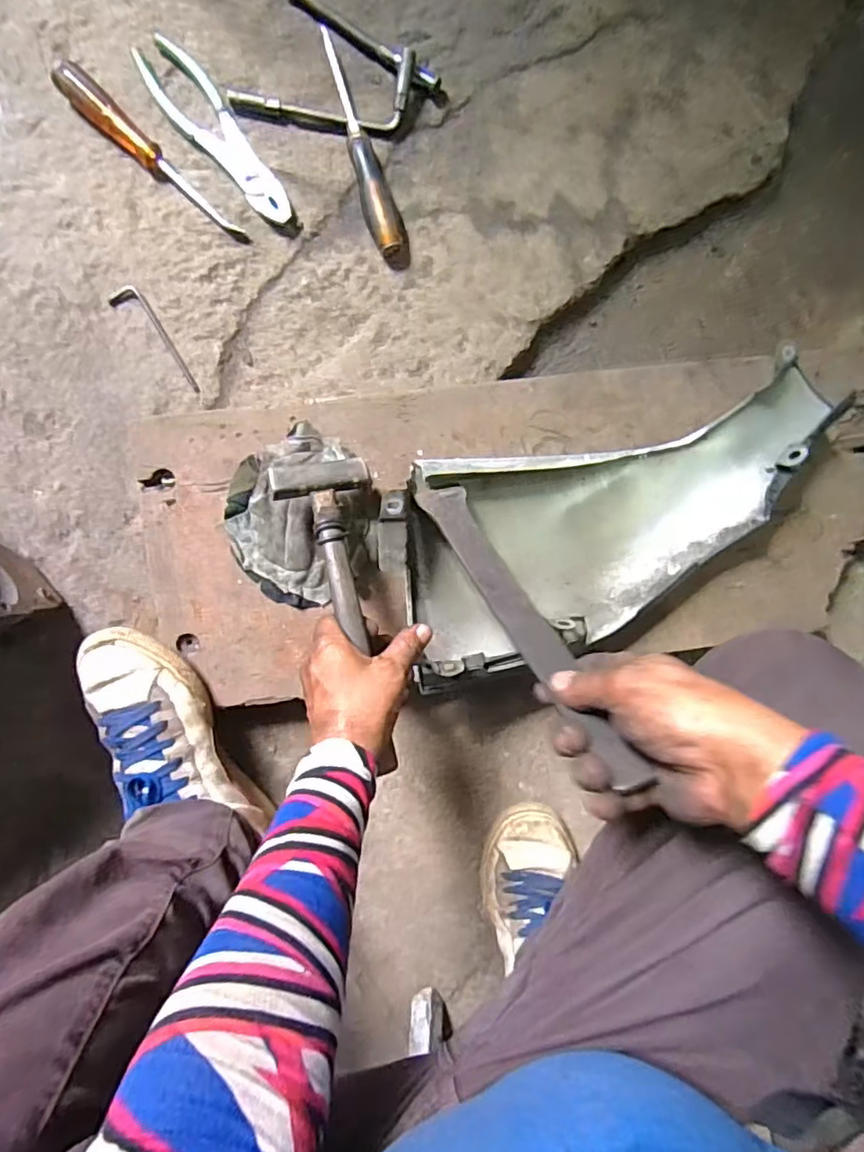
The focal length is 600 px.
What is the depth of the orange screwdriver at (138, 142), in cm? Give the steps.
Edges: (60, 60), (244, 244)
Actual span across the line of sight ≈ 24.1 cm
Span in pixels = √((244 - 60)² + (244 - 60)²) = 260 px
Distance = focal length · actual span / span in pixels = 600 · 24.1 / 260 = 55.6 cm
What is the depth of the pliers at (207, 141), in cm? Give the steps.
Edges: (154, 42), (299, 227)
Actual span across the line of sight ≈ 22.3 cm
Span in pixels = √((299 - 154)² + (227 - 42)²) = 235 px
Distance = focal length · actual span / span in pixels = 600 · 22.3 / 235 = 56.9 cm
